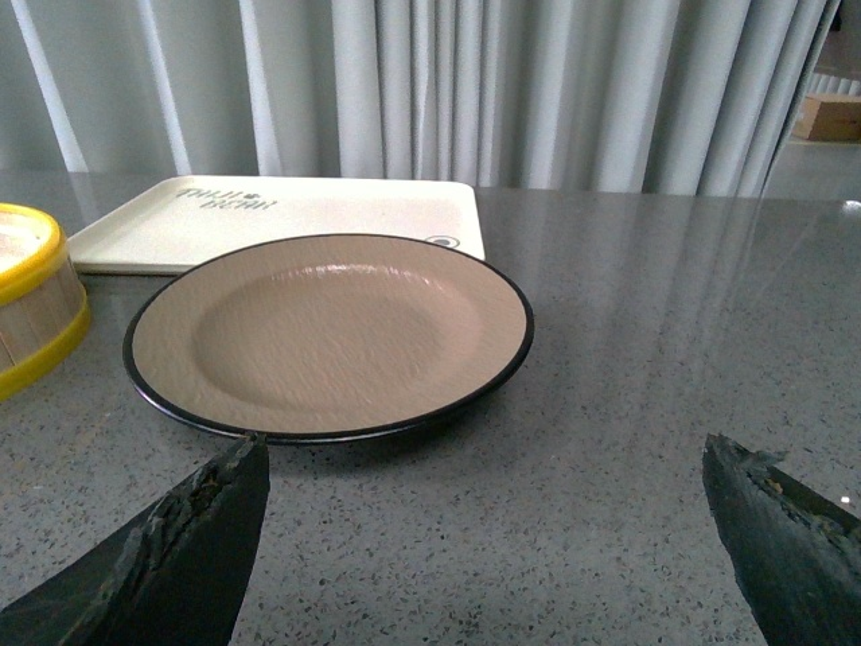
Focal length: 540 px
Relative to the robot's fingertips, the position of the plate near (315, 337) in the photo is higher.
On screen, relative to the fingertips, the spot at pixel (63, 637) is lower.
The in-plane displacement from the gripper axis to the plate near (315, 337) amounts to 8.0 centimeters left and 10.0 centimeters down.
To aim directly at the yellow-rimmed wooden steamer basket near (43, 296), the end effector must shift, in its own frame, down.
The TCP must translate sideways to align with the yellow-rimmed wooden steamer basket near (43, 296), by 24.5 centimeters left.
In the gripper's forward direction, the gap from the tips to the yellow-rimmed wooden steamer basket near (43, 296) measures 21.3 centimeters.
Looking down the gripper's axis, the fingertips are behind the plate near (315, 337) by 20.8 centimeters.
